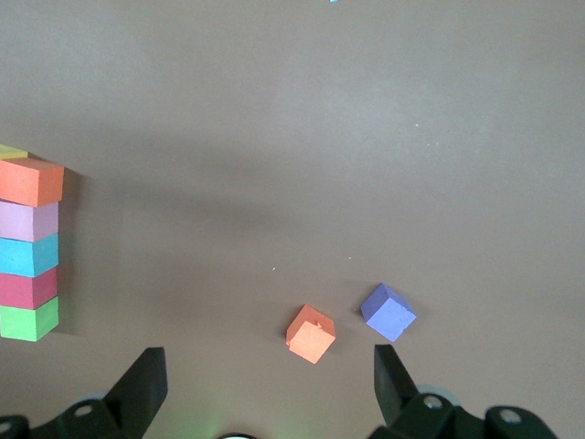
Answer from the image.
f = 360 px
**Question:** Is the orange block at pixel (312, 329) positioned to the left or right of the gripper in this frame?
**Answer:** Right, I think.

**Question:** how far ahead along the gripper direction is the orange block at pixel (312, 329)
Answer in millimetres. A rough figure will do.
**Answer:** Roughly 394 mm.

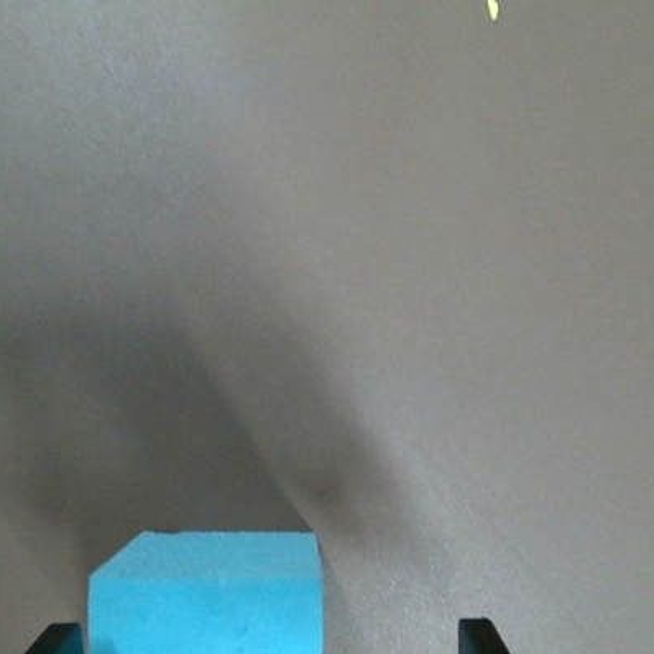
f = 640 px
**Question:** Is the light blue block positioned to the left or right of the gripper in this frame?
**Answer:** Left, I think.

